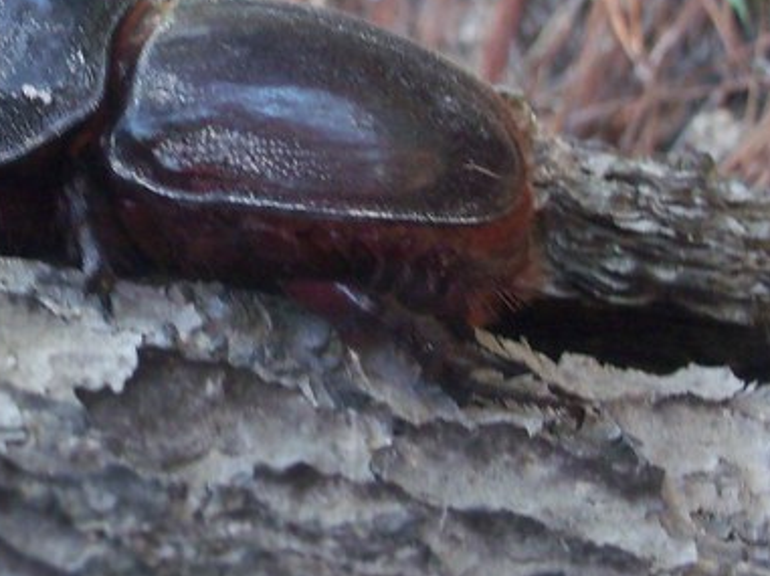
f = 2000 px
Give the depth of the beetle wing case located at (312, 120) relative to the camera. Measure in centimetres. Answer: About 11 cm.
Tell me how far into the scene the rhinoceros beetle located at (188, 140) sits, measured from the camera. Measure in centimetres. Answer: About 11 cm.
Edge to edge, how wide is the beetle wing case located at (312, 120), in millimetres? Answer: About 11 mm.
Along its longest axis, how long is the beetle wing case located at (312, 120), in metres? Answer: About 0.02 m.
